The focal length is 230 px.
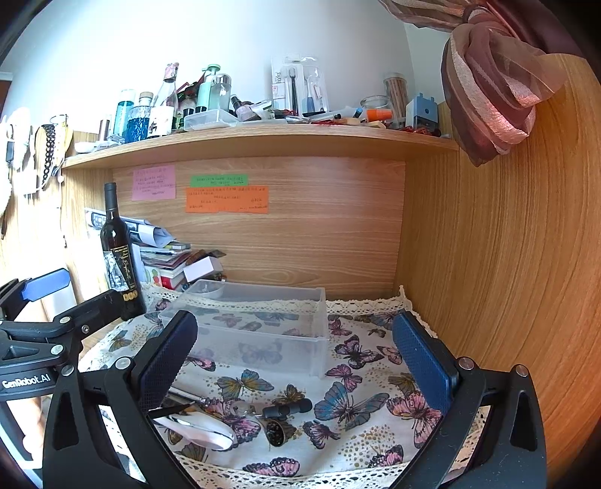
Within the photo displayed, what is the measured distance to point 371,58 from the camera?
424mm

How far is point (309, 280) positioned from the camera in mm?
557

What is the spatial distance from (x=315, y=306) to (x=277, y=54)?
62.1cm

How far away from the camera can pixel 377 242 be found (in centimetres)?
52.7

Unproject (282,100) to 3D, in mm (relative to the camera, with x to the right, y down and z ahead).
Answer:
(-25, -314, 418)

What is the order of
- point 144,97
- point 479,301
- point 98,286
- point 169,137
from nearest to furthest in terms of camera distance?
point 479,301
point 169,137
point 144,97
point 98,286

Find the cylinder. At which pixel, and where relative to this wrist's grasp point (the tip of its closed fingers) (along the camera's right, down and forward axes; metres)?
(287, 410), offset (-0.009, 0.152, 0.096)

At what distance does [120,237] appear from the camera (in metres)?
0.361

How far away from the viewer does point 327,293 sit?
1.848 ft

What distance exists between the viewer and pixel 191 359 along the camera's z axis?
1.030 ft

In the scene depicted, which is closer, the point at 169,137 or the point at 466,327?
the point at 466,327

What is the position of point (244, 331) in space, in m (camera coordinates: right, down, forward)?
(-0.068, 0.110, 0.294)

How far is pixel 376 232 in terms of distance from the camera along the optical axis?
20.52 inches

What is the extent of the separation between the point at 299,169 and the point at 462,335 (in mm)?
450

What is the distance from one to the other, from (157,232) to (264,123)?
37.5 centimetres

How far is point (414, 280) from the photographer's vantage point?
1.419 ft

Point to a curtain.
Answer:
(488,83)

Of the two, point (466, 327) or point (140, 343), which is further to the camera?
point (140, 343)

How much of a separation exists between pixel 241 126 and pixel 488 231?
13.87 inches
